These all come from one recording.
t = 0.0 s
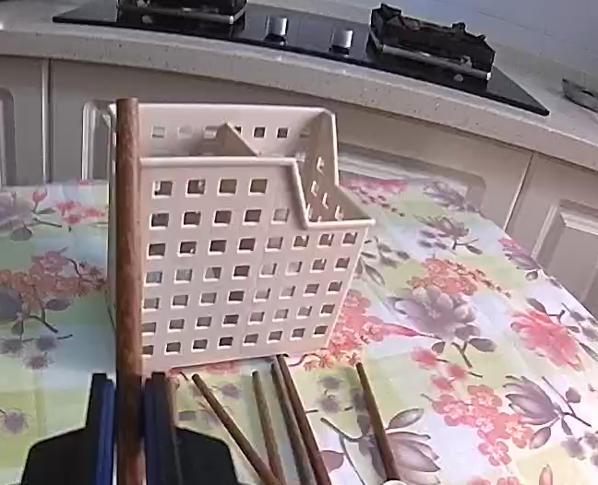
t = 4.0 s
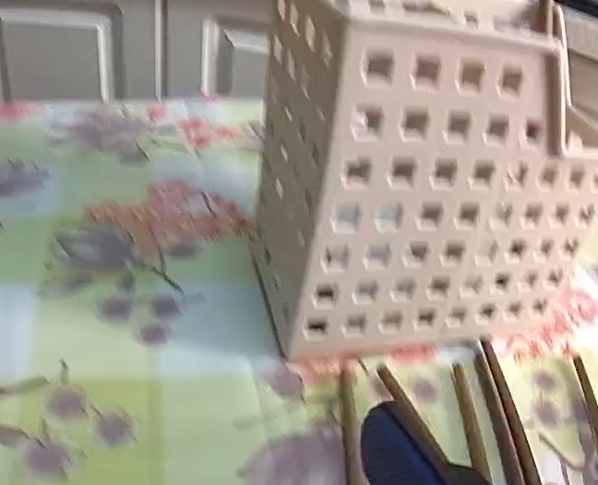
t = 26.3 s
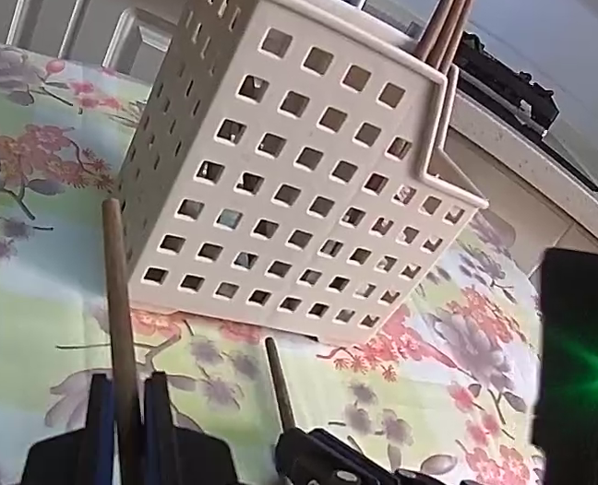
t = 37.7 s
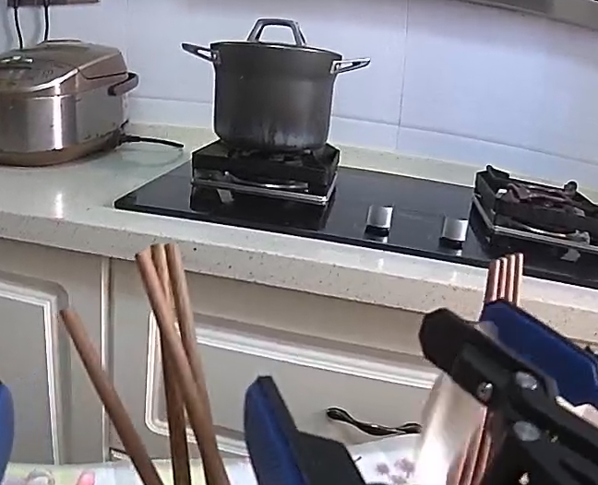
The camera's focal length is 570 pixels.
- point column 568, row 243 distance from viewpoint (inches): 31.4
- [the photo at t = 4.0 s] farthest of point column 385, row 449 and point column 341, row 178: point column 341, row 178
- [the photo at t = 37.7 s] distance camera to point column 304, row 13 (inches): 43.5
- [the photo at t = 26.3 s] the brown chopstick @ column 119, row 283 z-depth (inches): 5.7
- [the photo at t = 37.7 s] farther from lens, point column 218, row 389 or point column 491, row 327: point column 218, row 389
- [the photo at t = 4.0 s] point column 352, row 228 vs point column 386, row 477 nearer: point column 386, row 477
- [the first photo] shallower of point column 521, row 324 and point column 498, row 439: point column 498, row 439
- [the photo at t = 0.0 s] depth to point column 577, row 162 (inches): 30.9
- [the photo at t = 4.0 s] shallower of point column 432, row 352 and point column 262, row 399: point column 262, row 399
